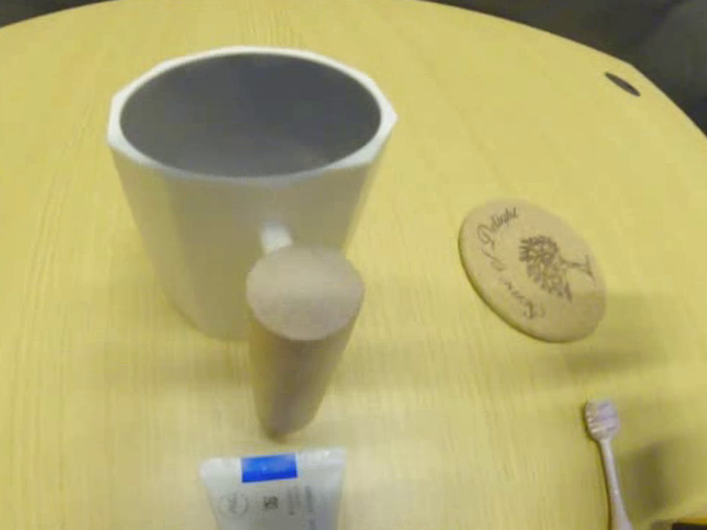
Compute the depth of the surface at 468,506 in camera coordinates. 6.2 in
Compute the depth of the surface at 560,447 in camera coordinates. 6.9 in
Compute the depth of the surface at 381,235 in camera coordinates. 8.0 in
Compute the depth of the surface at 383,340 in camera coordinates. 7.1 in
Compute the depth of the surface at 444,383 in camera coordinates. 7.0 in
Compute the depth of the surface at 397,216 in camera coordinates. 8.2 in
